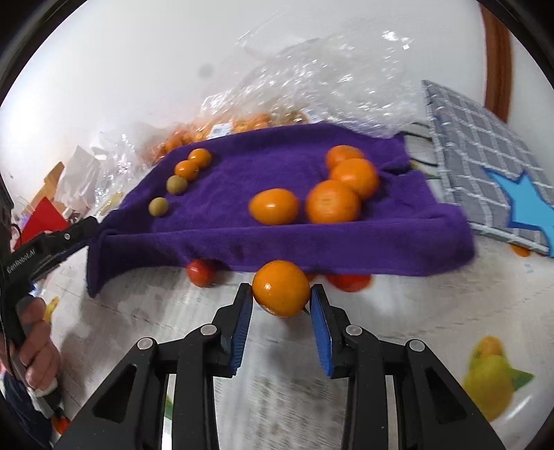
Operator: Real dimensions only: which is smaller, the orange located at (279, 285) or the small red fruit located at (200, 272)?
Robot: the small red fruit
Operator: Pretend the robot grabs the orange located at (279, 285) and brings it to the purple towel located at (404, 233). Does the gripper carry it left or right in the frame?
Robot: right
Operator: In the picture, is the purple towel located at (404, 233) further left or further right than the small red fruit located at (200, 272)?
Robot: right
